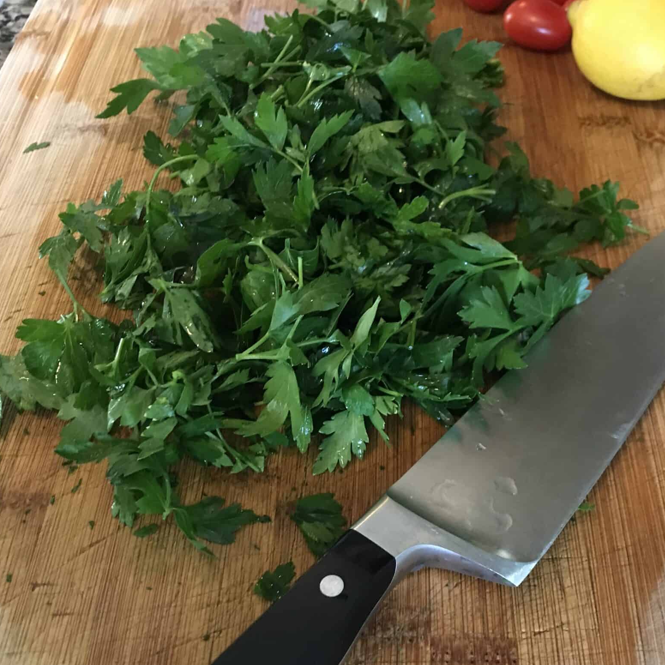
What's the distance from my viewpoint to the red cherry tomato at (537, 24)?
47.1 centimetres.

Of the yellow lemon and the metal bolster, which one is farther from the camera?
The yellow lemon.

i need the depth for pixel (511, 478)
34.1 centimetres.

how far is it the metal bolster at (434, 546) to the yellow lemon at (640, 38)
25.0 centimetres.

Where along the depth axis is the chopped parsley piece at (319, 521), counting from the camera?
33.5 centimetres.

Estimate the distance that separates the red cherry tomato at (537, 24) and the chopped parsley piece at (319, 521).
27.2 centimetres.

